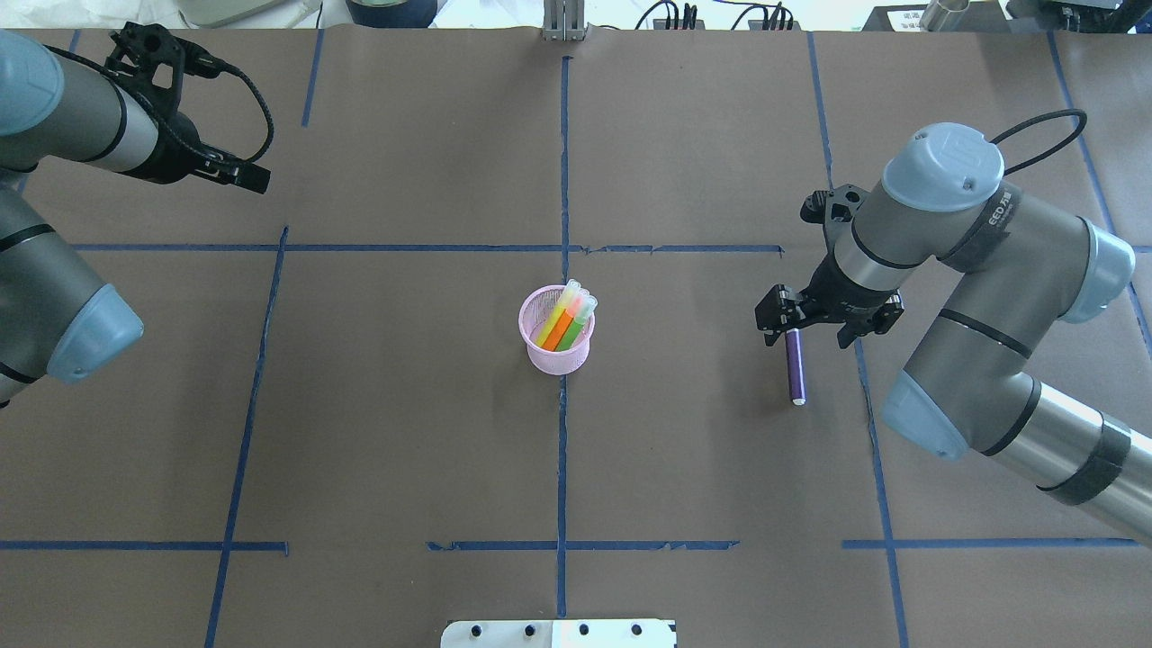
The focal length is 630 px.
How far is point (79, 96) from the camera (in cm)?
47.1
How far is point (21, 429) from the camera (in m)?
0.794
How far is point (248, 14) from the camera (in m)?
1.168
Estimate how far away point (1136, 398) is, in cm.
82.5
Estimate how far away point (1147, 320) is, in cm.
86.4
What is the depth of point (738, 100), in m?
0.989
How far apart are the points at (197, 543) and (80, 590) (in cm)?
13.4
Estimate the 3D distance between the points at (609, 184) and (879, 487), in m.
0.548
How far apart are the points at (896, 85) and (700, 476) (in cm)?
70.4
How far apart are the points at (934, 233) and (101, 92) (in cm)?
67.5
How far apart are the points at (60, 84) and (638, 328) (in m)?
0.633
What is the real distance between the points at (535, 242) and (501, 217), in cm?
6.7
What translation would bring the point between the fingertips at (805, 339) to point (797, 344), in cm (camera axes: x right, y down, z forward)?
1.5, 0.8, 6.8
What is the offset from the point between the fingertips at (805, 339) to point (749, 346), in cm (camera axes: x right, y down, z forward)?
-4.8, 1.0, 7.4
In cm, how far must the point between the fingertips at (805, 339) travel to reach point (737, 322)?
10.8
